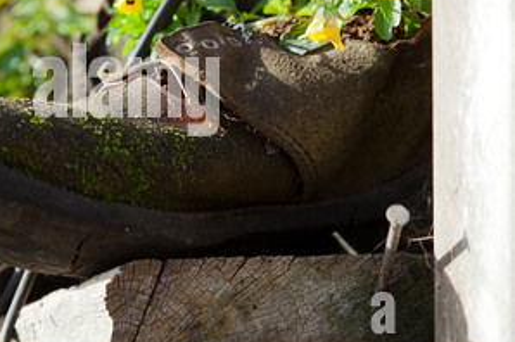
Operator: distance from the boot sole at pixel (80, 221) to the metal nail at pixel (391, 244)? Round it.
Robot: approx 0.14 meters
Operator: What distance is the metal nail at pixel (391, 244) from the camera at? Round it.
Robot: 0.72 meters.
